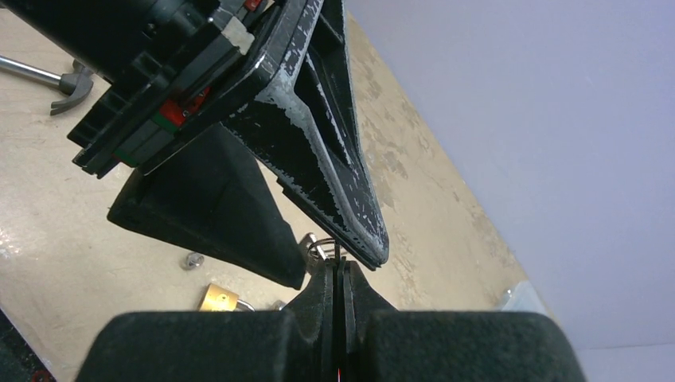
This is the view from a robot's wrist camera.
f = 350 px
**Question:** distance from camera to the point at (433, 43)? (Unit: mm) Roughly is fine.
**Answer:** 682 millimeters

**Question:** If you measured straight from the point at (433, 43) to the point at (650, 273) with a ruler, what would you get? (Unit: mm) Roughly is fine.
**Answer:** 599 millimeters

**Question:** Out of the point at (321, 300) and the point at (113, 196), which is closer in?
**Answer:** the point at (321, 300)

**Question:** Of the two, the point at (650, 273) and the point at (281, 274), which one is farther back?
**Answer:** the point at (650, 273)

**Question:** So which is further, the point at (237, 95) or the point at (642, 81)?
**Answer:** the point at (642, 81)

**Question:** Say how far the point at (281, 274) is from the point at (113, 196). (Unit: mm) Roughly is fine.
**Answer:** 241 millimeters

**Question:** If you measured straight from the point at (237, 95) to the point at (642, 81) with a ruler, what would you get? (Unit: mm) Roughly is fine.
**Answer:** 693 millimeters

